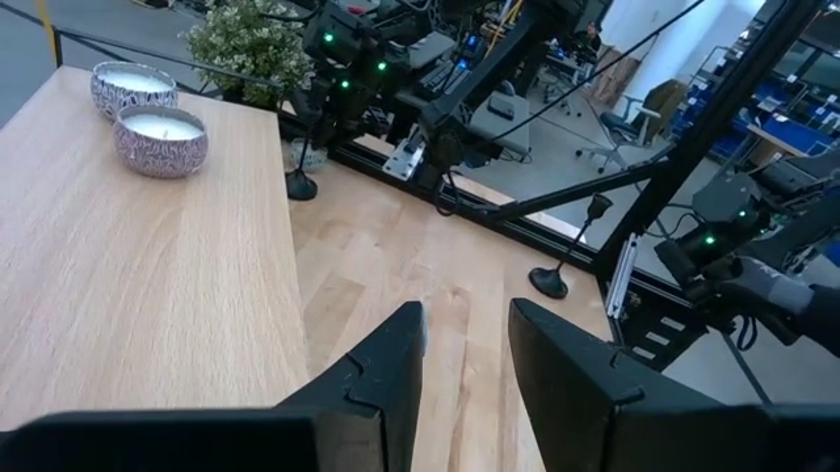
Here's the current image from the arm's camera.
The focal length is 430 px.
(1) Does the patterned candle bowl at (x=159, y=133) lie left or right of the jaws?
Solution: left
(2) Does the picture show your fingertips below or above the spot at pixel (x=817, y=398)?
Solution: above
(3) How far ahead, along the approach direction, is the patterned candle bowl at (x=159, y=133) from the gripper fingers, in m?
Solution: 0.229
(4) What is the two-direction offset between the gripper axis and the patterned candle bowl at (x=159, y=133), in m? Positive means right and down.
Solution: [-0.210, -0.023]
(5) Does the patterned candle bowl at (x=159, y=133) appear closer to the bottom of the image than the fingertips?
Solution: no
